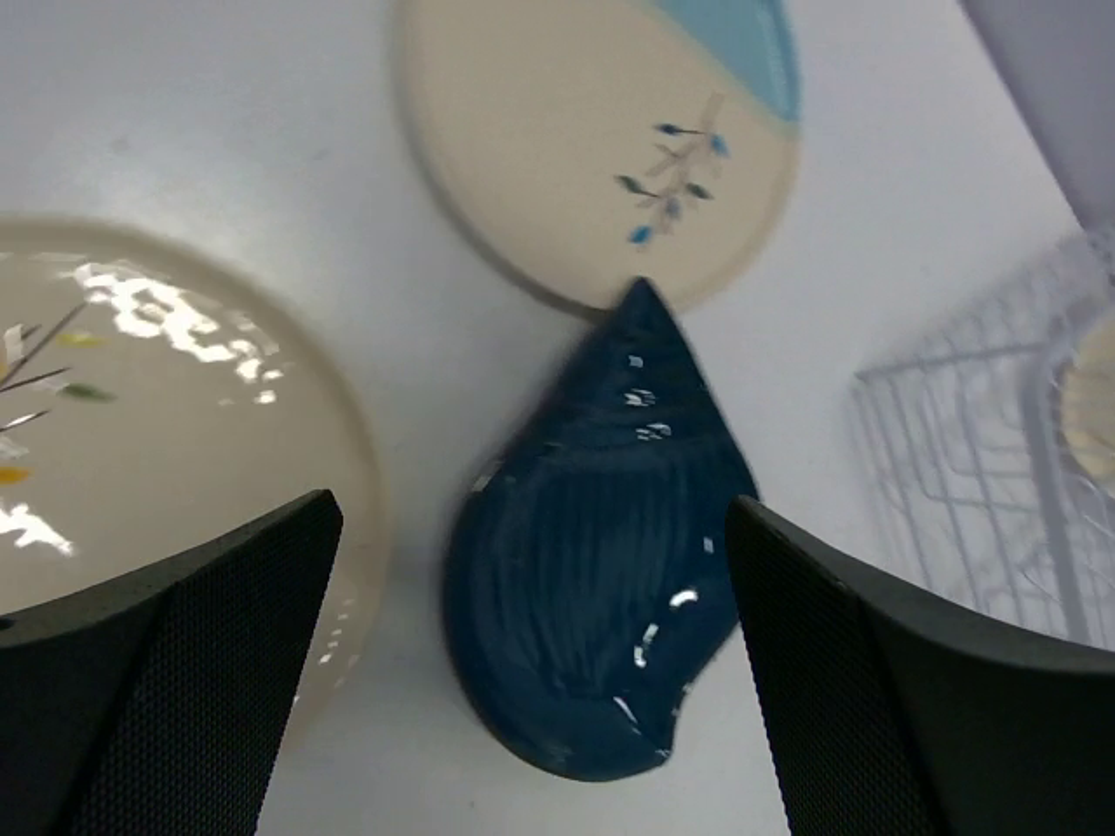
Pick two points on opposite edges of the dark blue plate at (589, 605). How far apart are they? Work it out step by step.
Actual span ≈ 17.7 cm
Edge pixels: (506, 746), (700, 374)
Span in pixels = sqrt((700 - 506)^2 + (746 - 374)^2) = 420 px
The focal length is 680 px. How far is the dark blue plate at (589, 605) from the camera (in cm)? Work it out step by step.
Distance = focal length * actual span / span in pixels = 680 * 17.7 / 420 = 28.7 cm
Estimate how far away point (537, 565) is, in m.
0.280
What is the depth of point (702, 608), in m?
0.315
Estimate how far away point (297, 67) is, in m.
0.246
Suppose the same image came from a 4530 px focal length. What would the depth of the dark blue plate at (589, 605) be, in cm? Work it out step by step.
Distance = focal length * actual span / span in pixels = 4530 * 17.7 / 420 = 190.9 cm
